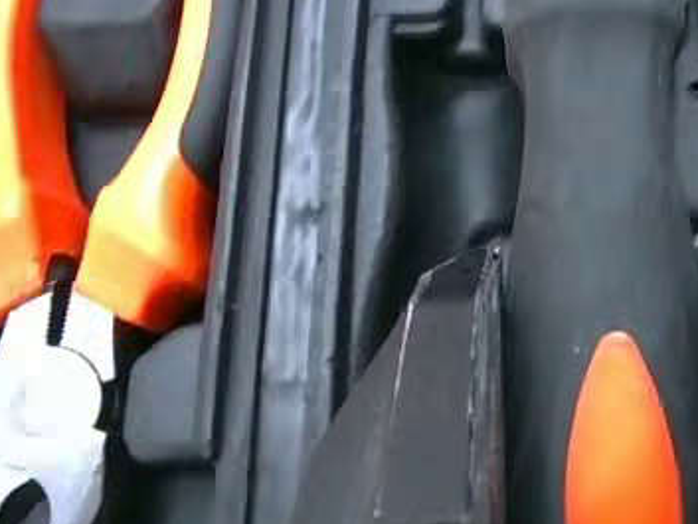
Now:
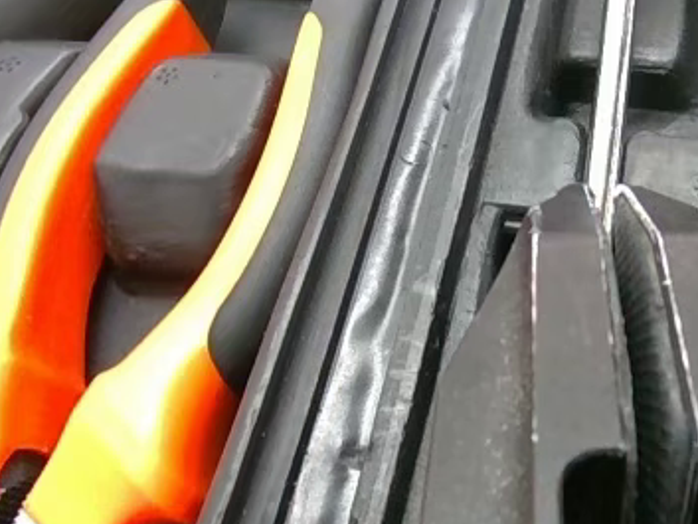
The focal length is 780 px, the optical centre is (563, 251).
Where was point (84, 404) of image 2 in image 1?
[96, 214]
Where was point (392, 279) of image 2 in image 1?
[313, 84]
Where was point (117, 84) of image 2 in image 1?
out of view
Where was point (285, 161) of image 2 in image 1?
[205, 0]
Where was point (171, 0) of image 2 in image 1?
out of view
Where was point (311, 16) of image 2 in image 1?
out of view
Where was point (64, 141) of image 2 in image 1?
[6, 6]
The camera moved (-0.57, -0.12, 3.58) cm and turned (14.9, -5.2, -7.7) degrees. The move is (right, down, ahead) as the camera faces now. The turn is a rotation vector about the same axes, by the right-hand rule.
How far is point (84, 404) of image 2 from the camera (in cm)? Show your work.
In image 1: (96, 214)
Lens distortion: too large to triangulate
Estimated depth: about 9.7 cm
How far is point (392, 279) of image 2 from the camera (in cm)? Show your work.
In image 1: (313, 84)
Lens distortion: small
Without the rotation = (313, 84) rotated by (-14.9, 5.2, 7.7) degrees = (404, 265)
Parallax in y = 265 - 279 = -14 px
Pixels from centre = 265 - 251 = 14 px
Depth = (focal length * move down - pixels from centre * move ahead) / parallax = (780 * (-0.12) - 14 * 3.58) / (-14) = (-93.6 - 50.12) / (-14) = -143.72 / (-14) = 10.3 cm
